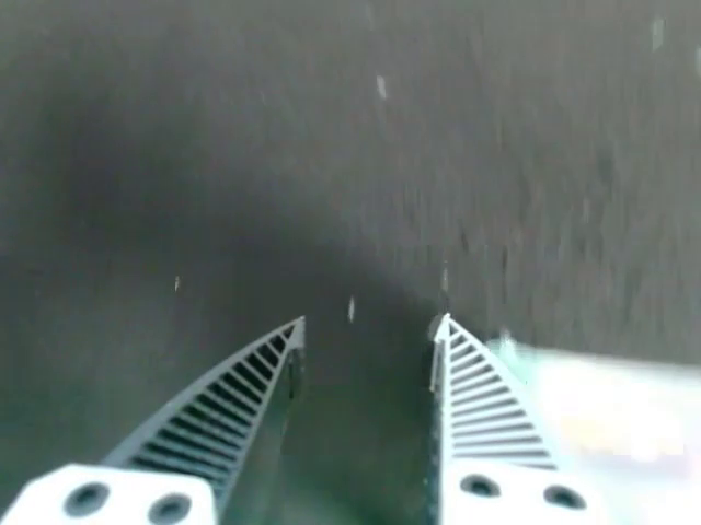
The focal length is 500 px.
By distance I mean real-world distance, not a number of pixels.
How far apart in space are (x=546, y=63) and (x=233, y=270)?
215mm

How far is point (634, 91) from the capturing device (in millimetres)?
284

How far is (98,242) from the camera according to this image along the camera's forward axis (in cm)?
29.2

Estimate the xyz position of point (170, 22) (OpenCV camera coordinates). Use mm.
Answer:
(-103, -142, 303)

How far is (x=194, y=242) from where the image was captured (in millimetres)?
288

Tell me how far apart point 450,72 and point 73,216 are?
9.28 inches

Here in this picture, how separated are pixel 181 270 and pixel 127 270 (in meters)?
0.032

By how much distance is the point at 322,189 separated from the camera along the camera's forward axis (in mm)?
287

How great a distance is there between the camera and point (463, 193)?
28.2cm

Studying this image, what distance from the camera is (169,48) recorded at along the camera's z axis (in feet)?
0.990

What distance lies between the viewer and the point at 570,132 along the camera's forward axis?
28.3 centimetres

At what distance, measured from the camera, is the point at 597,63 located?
0.287 metres

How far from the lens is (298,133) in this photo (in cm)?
29.2

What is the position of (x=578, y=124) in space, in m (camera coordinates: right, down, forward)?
(0.135, -0.075, 0.284)

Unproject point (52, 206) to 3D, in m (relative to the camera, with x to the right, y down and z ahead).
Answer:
(-0.170, -0.030, 0.295)

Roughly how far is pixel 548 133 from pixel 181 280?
225 millimetres

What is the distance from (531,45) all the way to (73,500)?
12.11 inches

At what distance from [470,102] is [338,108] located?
0.076m
